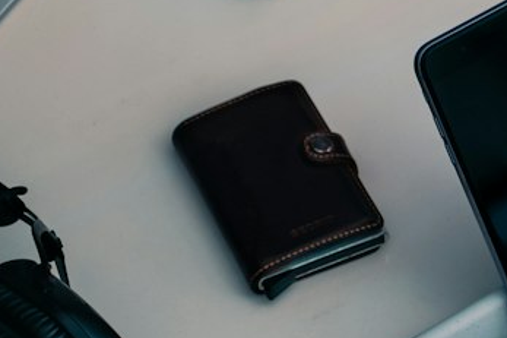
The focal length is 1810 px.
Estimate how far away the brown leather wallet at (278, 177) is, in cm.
84.3
